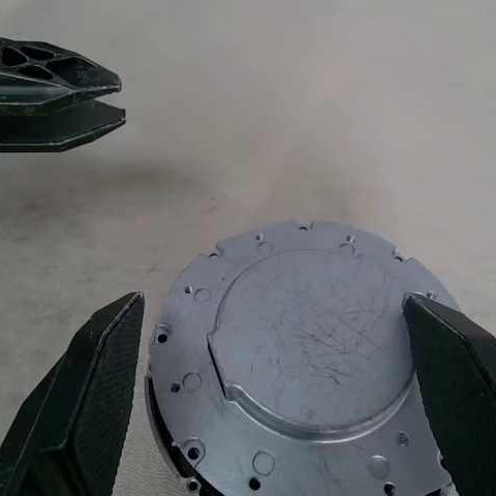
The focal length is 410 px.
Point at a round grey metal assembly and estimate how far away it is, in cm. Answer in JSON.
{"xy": [282, 388], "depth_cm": 8.8}
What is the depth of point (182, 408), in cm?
9.0
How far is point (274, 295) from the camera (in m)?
0.104
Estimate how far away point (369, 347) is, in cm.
9.5
